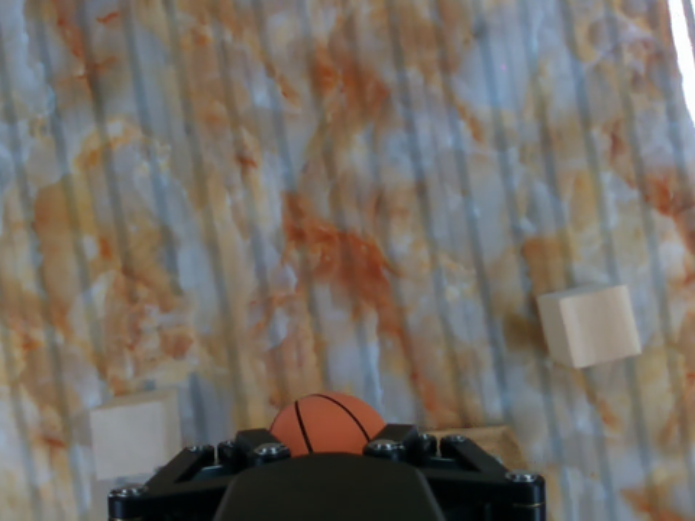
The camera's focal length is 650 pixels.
Q: Camera distance of the spot at (x=259, y=94), in metres? Just the number.
A: 0.607
Q: Can you estimate how far the spot at (x=259, y=94) is from the spot at (x=396, y=246), in metres? Just the number.
A: 0.189
Q: Depth to the spot at (x=313, y=378), please. Measure in metres. Just the number.
A: 0.608
Q: Please determine how far apart the spot at (x=25, y=326) and the spot at (x=646, y=278) are. Measure in metres. Just the number.
A: 0.578
Q: What depth does the camera see the spot at (x=639, y=83) at, in metres? Just the number.
A: 0.620
Q: I'm wondering how far the spot at (x=28, y=141) is from the spot at (x=313, y=378). Measure in metres. Just the number.
A: 0.342
Q: The spot at (x=28, y=141) — depth, in metres? Just the number.
A: 0.599
